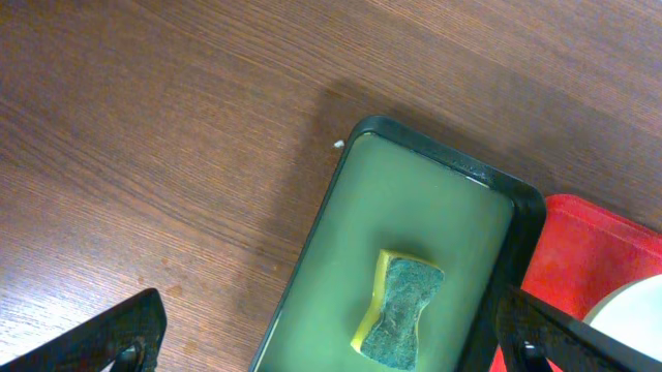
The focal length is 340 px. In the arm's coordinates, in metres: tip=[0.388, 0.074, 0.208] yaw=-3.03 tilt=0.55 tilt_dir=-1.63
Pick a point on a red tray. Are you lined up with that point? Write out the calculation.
Red tray: at (598, 252)
Where the gripper would land: (309, 244)
Gap right in the image: about 0.295 m
Gap up in the image: about -0.010 m
Image right, in the arm's axes = (cos(yaw), sin(yaw)) = (cos(-3.03), sin(-3.03)) = (-0.994, -0.111)
Image up, in the arm's axes = (-sin(yaw), cos(yaw)) = (0.111, -0.994)
Move = gap right * image right + gap up * image up = 0.295 * (-0.994, -0.111) + (-0.010) * (0.111, -0.994) = (-0.294, -0.023) m
Goal = tip + move = (0.388, 0.074) + (-0.294, -0.023) = (0.094, 0.051) m
Length of the move = sqrt((-0.294)^2 + (-0.023)^2) = 0.295 m
Lined up (within 0.02 m)? 0.295 >= 0.02, so no
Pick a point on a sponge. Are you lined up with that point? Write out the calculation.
Sponge: at (408, 277)
Where the gripper would land: (309, 244)
Gap right in the image: about 0.086 m
Gap up in the image: about -0.027 m
Image right, in the arm's axes = (cos(yaw), sin(yaw)) = (cos(-3.03), sin(-3.03)) = (-0.994, -0.111)
Image up, in the arm's axes = (-sin(yaw), cos(yaw)) = (0.111, -0.994)
Move = gap right * image right + gap up * image up = 0.086 * (-0.994, -0.111) + (-0.027) * (0.111, -0.994) = (-0.088, 0.017) m
Goal = tip + move = (0.388, 0.074) + (-0.088, 0.017) = (0.300, 0.091) m
Length of the move = sqrt((-0.088)^2 + 0.017^2) = 0.090 m
Lined up (within 0.02 m)? 0.090 >= 0.02, so no
